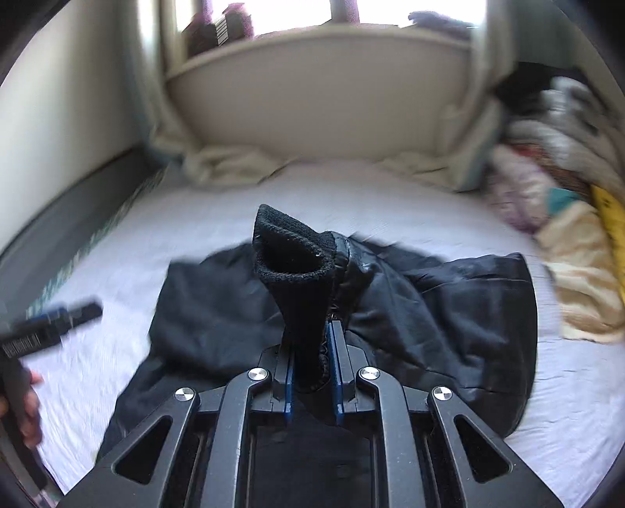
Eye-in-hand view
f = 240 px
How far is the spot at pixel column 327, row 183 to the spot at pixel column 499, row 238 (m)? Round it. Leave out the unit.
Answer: 0.49
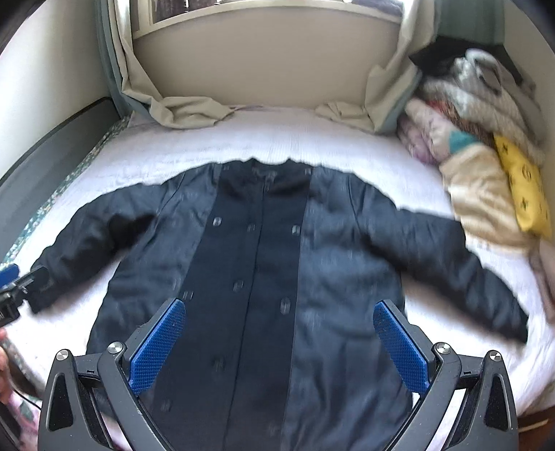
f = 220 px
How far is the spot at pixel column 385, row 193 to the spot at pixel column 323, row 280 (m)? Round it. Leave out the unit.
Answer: 0.29
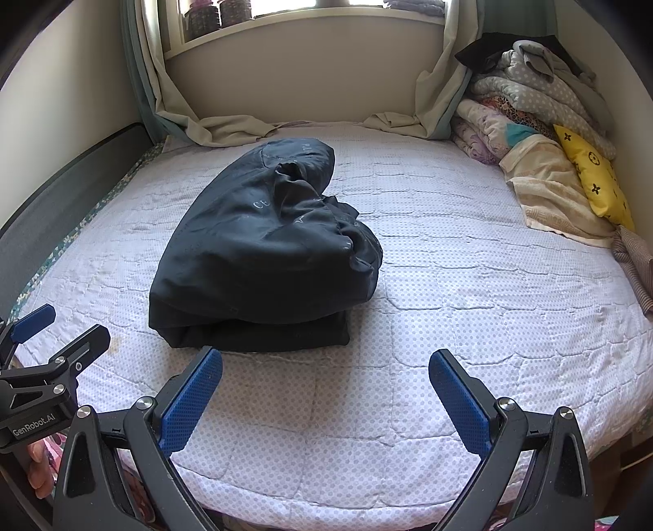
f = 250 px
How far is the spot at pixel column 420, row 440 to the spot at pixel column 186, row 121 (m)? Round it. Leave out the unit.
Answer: 1.19
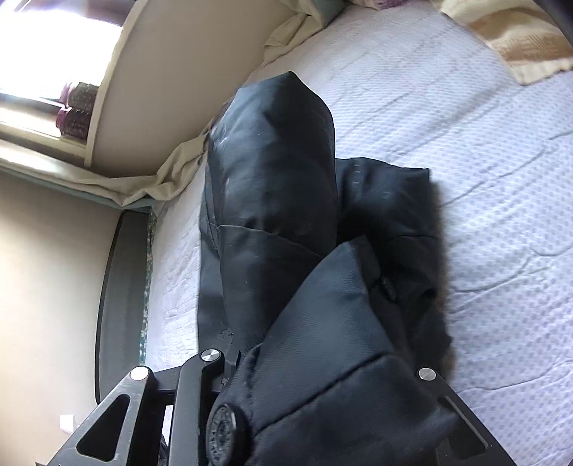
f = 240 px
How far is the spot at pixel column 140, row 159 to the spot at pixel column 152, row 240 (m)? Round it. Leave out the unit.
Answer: 0.43
